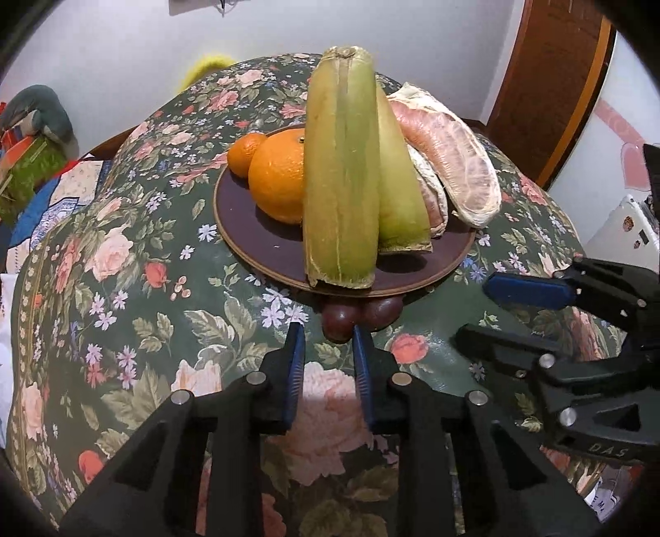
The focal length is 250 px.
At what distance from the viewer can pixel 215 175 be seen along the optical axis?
0.188 m

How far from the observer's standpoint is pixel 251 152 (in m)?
0.158

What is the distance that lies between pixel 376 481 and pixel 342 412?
1.48 inches

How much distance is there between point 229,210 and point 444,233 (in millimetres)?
145

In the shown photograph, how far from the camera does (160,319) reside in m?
0.116

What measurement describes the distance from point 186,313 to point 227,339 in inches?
1.12

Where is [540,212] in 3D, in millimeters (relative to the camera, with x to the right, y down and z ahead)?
(252, -64, 223)

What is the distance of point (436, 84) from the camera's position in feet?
4.473

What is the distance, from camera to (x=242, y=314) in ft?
0.418

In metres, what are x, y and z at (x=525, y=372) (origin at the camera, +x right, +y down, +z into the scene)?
(0.081, 0.044, 0.075)

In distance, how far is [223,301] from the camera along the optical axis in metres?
0.129

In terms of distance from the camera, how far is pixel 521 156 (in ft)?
4.771

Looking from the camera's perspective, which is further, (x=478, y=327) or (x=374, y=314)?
(x=374, y=314)

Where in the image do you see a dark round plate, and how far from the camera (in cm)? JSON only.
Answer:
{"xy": [263, 243], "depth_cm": 14.7}

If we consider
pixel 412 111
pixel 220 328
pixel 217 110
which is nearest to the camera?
pixel 220 328

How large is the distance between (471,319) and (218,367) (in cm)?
13.7

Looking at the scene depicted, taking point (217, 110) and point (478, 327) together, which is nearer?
point (478, 327)

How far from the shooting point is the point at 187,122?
342mm

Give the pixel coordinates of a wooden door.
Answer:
(552, 82)
